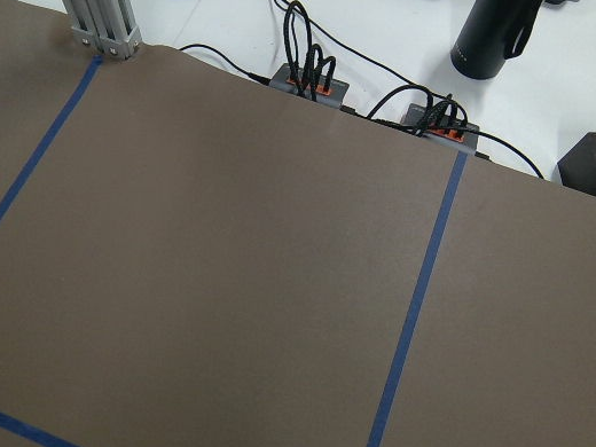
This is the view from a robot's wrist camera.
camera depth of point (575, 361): 47.8 cm
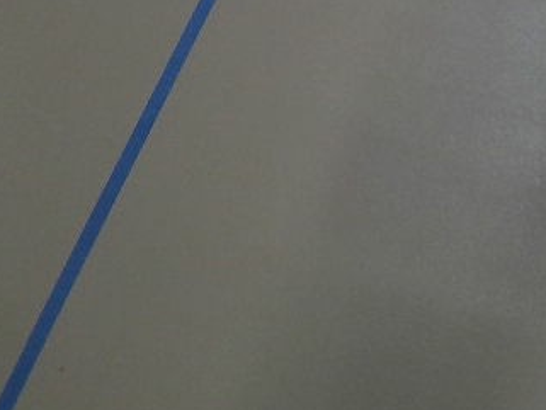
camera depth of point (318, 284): 43.9 cm
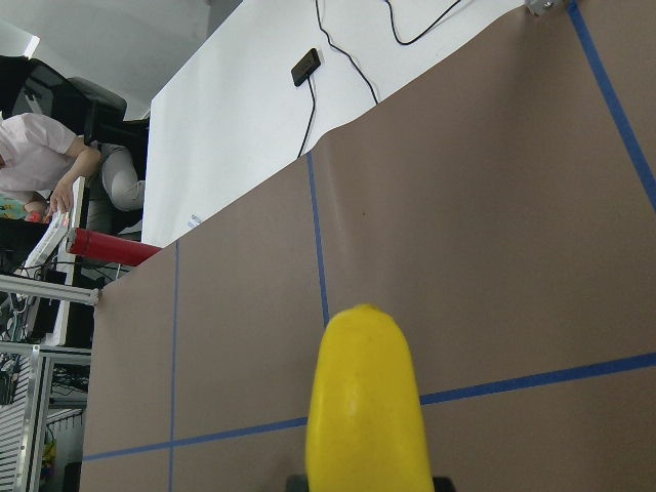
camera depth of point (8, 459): 156.7 cm
